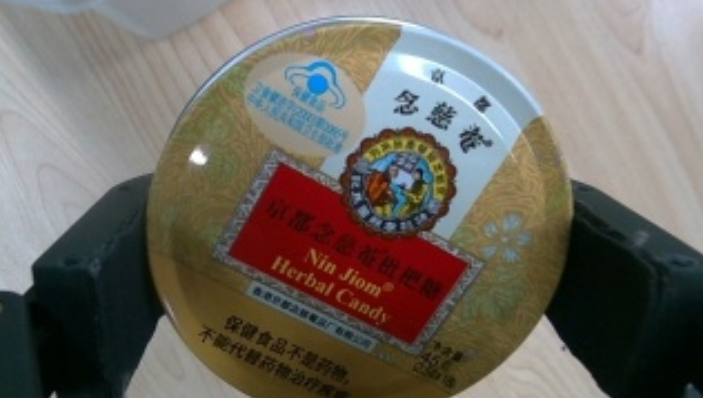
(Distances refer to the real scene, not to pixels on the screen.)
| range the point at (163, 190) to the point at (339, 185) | 25 millimeters |
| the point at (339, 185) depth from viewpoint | 69 millimeters |
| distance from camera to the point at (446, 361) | 80 millimeters |
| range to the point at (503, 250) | 76 millimeters |
